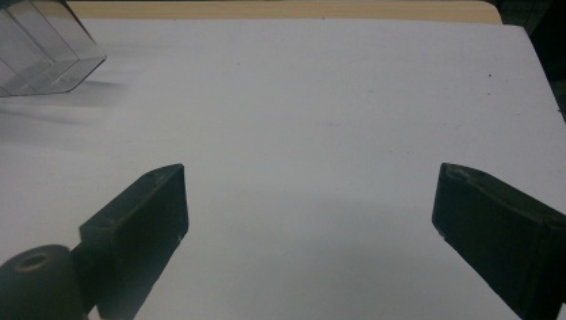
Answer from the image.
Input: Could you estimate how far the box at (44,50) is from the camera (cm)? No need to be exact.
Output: ~25 centimetres.
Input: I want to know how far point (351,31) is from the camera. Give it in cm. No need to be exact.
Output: ~31 centimetres.
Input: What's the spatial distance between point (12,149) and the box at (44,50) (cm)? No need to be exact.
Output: ~10 centimetres.
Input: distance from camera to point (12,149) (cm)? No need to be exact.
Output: ~27 centimetres.
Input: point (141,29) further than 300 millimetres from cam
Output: Yes.
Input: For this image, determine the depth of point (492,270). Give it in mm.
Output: ~73 millimetres.
